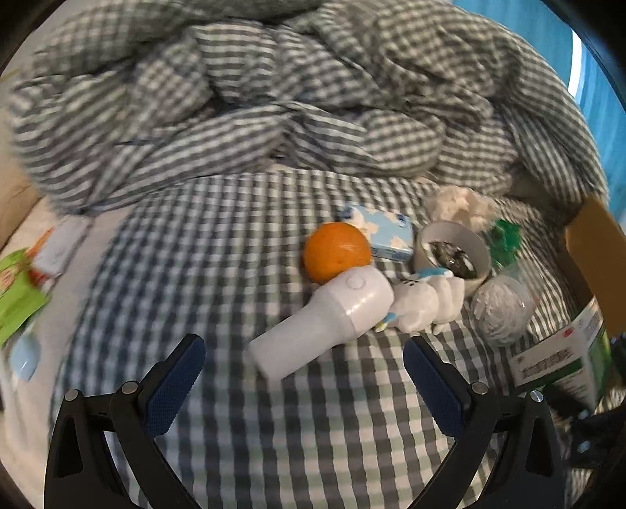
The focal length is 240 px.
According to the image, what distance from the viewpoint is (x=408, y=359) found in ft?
0.326

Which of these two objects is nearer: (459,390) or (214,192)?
(459,390)

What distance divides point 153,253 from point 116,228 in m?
0.102

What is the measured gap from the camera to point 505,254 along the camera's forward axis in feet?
0.752

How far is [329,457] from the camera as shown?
117 millimetres

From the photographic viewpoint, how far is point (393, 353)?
164mm

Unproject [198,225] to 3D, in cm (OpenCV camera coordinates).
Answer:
(-11.5, -4.6, 24.3)

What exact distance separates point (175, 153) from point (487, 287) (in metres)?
0.378

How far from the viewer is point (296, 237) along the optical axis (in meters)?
0.241

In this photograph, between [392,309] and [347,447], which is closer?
[347,447]

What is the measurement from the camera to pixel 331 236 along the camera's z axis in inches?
7.39

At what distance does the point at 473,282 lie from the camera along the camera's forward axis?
0.181 meters

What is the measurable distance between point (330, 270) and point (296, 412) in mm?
108

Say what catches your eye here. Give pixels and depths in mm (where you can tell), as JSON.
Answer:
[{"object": "tape roll", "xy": [450, 251], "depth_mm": 247}, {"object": "box", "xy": [560, 360]}, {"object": "heaped checked duvet", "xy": [274, 98], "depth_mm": 274}, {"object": "checked bed sheet", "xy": [219, 274], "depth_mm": 207}, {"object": "blue tissue pack", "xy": [387, 231], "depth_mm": 227}, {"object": "green wrapper", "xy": [505, 239], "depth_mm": 229}]

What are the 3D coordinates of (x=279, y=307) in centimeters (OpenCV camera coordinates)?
(-1.9, 3.1, 18.9)

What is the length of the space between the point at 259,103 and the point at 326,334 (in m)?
0.313

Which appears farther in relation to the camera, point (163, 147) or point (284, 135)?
point (284, 135)

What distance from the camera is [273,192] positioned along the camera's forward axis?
11.17 inches
